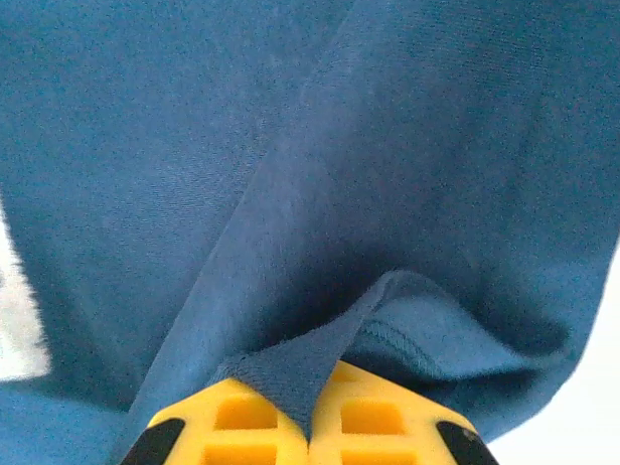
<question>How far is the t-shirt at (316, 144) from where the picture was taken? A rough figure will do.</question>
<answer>119 mm</answer>
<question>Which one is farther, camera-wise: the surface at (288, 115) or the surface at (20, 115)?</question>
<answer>the surface at (20, 115)</answer>
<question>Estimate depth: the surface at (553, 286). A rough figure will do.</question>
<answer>114 mm</answer>
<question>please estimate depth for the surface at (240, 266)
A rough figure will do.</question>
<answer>124 mm</answer>
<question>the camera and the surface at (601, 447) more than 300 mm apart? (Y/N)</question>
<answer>N</answer>
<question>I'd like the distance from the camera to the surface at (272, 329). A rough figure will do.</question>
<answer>121 mm</answer>
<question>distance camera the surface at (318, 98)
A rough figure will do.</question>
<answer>118 mm</answer>
